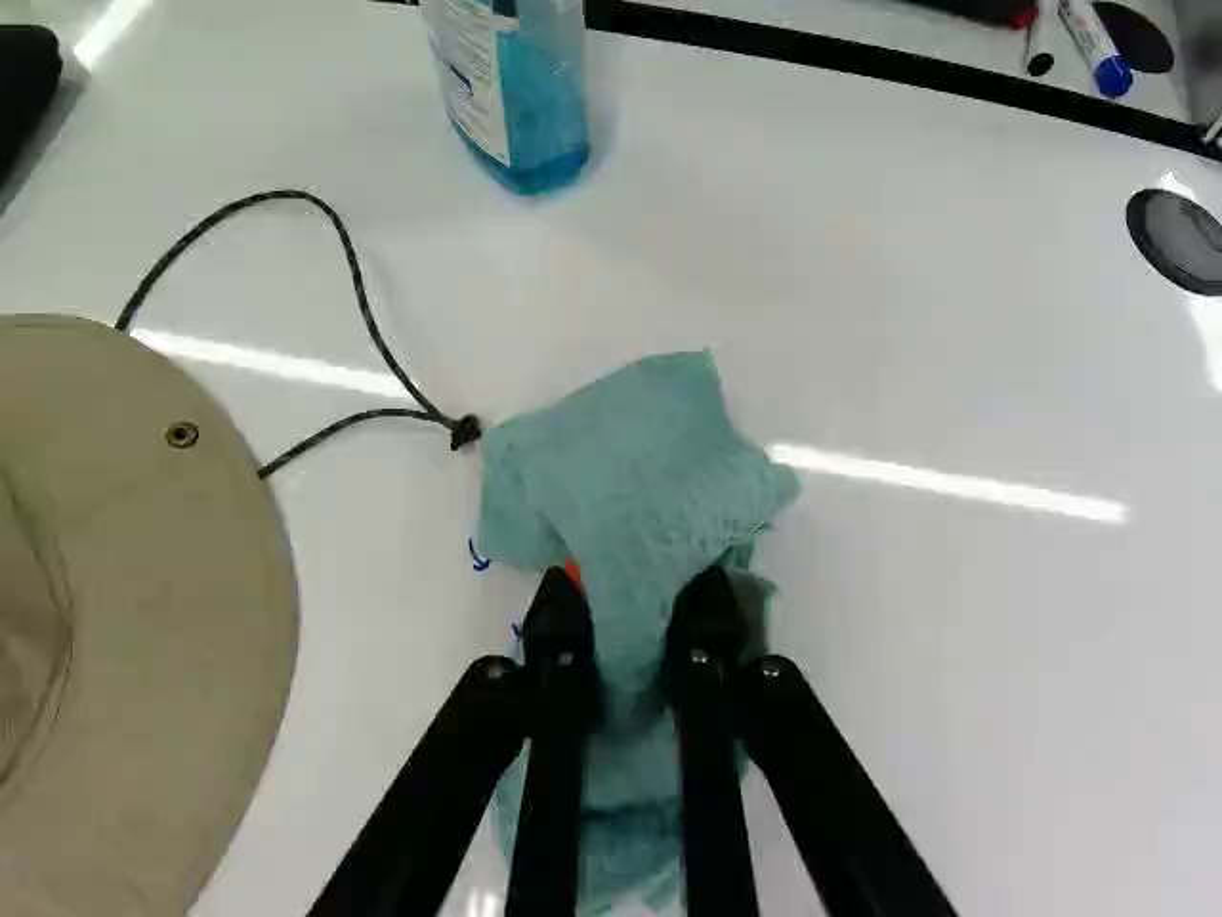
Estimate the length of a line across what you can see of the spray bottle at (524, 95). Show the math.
Actual size: about 7.7 cm
Endpoints: (443, 98), (586, 93)
Size in the image = sqrt((586 - 443)^2 + (98 - 93)^2) = 143 px
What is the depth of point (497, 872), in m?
0.172
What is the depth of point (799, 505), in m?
0.226
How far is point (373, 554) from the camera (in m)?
0.205
